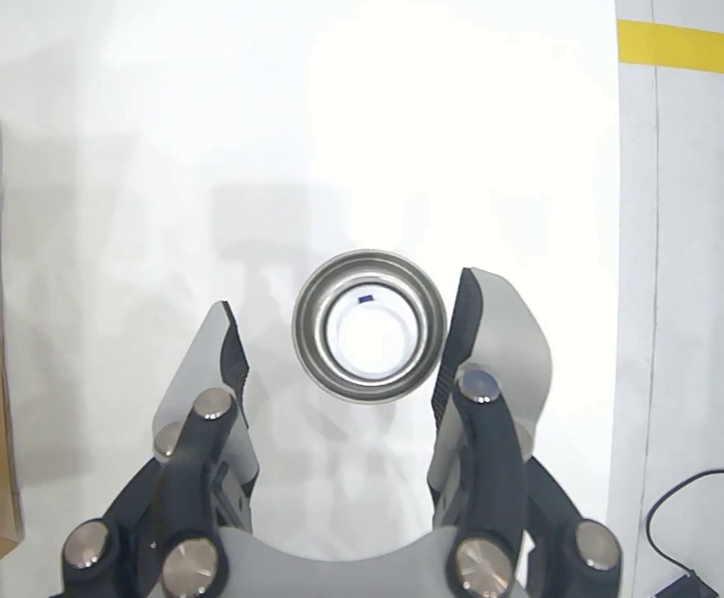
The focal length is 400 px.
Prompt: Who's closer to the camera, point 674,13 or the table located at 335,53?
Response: The table located at 335,53.

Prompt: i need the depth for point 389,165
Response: 7.8 inches.

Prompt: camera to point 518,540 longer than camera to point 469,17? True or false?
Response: False.

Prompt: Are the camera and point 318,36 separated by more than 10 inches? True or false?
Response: False.

